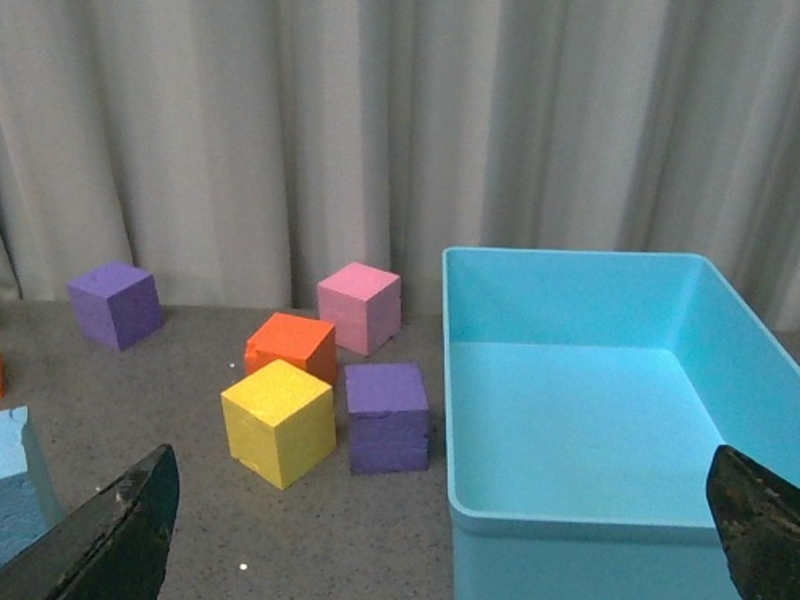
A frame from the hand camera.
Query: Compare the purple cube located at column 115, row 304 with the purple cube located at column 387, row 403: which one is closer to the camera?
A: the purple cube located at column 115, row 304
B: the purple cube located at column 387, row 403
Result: B
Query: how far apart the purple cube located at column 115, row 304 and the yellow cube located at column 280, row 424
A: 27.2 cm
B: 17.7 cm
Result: A
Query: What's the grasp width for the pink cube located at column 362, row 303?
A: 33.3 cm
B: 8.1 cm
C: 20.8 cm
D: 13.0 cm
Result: B
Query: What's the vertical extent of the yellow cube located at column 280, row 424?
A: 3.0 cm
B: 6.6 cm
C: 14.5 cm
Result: B
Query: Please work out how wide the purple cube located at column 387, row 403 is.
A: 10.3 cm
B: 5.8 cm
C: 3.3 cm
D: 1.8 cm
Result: B
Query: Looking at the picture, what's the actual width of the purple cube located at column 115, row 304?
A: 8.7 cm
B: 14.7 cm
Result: A
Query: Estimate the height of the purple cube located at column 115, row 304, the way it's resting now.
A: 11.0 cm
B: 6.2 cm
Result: B
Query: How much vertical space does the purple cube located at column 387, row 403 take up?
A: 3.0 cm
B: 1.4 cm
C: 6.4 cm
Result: C
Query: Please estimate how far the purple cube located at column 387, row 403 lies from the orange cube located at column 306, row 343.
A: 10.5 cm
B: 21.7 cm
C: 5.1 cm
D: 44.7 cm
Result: A
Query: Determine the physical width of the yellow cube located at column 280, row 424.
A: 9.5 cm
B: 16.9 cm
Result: A
